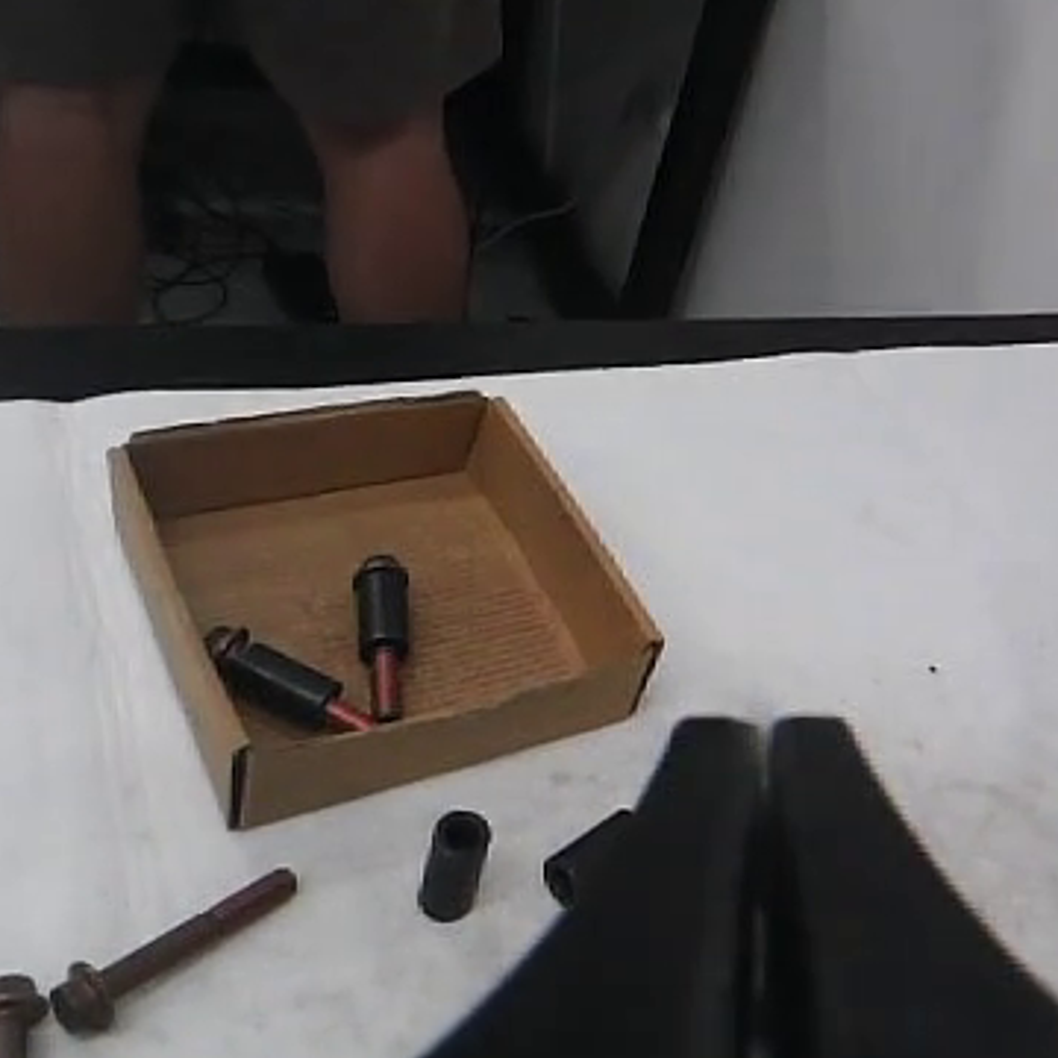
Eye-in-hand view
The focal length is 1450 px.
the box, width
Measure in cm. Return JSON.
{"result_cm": 15.8}
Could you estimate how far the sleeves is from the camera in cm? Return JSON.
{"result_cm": 44.4}
